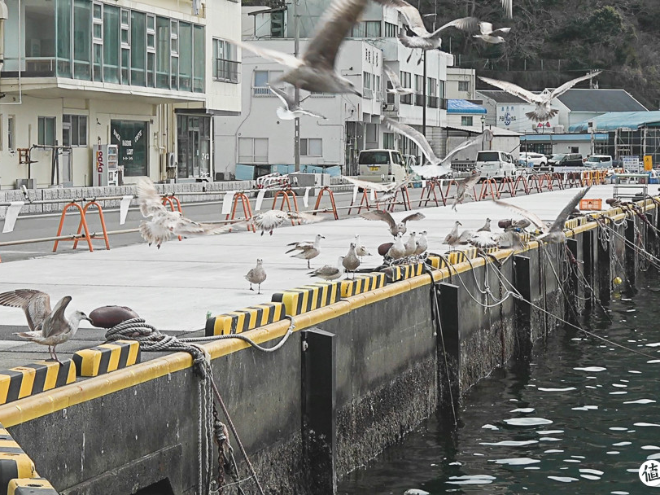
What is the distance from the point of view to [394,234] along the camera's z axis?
49.7ft

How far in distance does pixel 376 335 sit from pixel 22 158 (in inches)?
1167

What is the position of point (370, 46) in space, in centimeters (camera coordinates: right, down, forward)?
(245, -1209, 6730)

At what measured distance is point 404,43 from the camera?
43.2 ft

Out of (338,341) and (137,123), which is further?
(137,123)

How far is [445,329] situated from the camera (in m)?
13.5

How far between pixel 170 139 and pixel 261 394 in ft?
131

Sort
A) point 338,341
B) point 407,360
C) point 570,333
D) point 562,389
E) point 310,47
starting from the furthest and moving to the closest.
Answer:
1. point 570,333
2. point 562,389
3. point 407,360
4. point 338,341
5. point 310,47

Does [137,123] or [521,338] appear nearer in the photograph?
[521,338]

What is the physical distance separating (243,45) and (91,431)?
377 cm

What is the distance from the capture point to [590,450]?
1188 cm

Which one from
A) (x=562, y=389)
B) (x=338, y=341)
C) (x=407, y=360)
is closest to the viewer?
(x=338, y=341)

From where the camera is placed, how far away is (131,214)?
30789mm

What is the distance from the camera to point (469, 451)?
1179 centimetres

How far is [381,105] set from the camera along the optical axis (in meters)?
71.5

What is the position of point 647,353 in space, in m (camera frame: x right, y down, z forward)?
(5.00, 1.67, 17.58)

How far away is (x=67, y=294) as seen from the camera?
43.4ft

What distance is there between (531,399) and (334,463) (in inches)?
211

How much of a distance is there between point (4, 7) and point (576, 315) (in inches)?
931

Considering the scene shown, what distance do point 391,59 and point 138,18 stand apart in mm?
32383

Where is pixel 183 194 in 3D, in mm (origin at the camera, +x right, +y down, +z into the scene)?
(-4745, -1727, 36221)

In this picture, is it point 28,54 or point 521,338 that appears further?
point 28,54

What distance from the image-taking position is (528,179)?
51.0 meters
